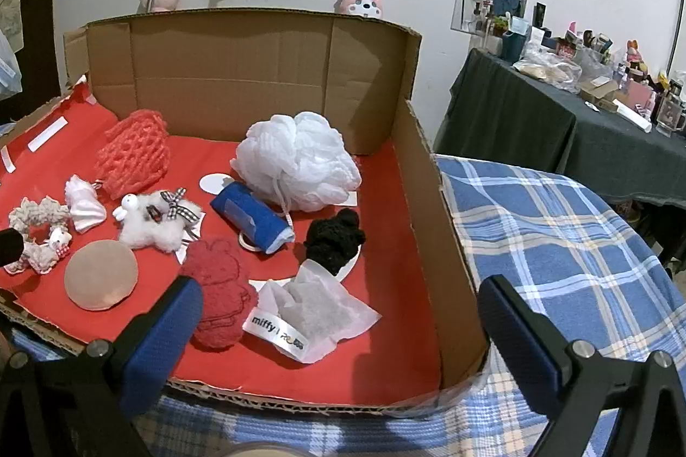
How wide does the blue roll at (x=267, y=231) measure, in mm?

24 millimetres

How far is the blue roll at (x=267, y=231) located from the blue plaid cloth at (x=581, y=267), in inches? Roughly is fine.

10 inches

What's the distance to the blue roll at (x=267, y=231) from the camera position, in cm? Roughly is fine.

21 centimetres

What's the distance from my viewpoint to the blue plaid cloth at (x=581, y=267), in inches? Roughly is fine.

9 inches

